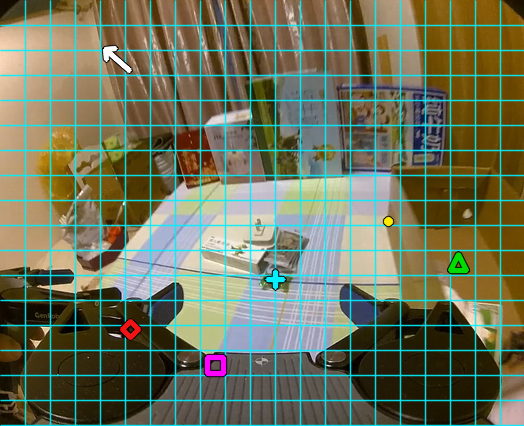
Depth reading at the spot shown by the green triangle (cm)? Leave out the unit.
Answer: 31.0
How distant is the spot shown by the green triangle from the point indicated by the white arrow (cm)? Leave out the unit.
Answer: 229.5
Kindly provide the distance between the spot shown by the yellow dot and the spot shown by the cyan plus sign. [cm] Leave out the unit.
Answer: 22.2
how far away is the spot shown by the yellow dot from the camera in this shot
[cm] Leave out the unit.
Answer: 39.3
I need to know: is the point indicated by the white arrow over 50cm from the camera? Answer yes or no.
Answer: Yes
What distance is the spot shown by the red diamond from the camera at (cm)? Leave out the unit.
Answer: 7.0
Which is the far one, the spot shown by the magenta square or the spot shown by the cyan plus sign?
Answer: spot shown by the cyan plus sign
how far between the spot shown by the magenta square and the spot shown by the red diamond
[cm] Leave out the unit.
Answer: 3.8
